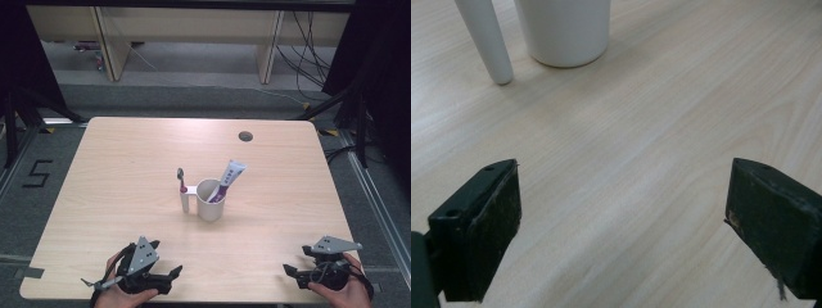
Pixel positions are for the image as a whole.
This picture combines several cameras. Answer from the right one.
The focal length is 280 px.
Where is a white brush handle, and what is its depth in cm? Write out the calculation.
Position in the image: (484, 39)
Opposite edges: (476, 44), (500, 33)
Size in pixels = sqrt((500 - 476)^2 + (44 - 33)^2) = 26 px
True size: about 1.8 cm
Distance from the camera = focal length * true size / size in pixels = 280 * 1.8 / 26 = 19.4 cm
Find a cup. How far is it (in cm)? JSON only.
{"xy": [564, 28], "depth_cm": 20.2}
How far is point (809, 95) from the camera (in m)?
0.21
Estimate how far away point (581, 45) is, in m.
0.21
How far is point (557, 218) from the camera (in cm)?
15.0
